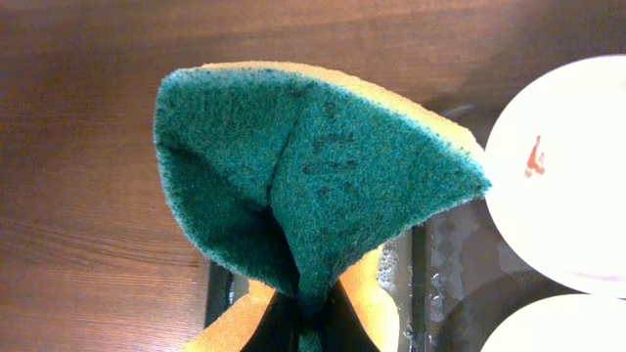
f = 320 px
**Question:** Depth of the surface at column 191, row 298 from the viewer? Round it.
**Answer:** 33cm

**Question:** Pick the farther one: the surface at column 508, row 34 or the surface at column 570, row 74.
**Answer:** the surface at column 508, row 34

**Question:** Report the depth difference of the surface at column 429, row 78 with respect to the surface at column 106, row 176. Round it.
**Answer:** -6cm

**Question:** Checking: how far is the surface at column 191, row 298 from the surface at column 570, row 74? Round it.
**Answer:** 40cm

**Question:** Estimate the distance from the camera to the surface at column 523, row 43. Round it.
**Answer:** 31cm

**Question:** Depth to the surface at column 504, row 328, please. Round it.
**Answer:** 26cm

